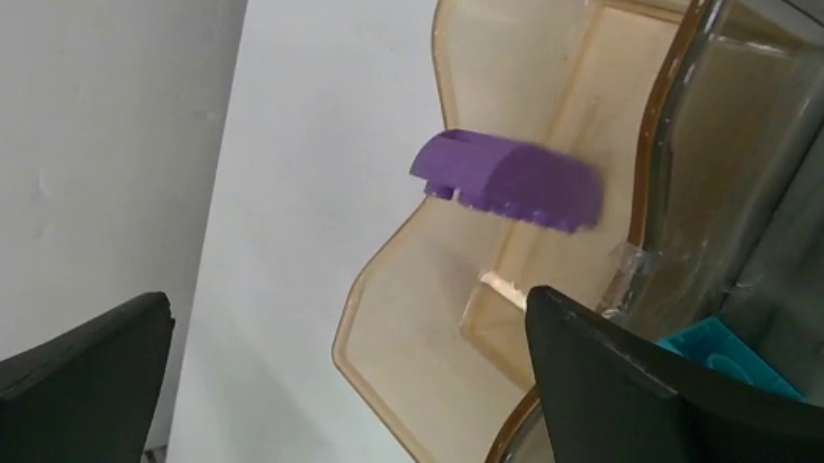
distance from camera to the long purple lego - 18 centimeters
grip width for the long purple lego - 2 centimeters
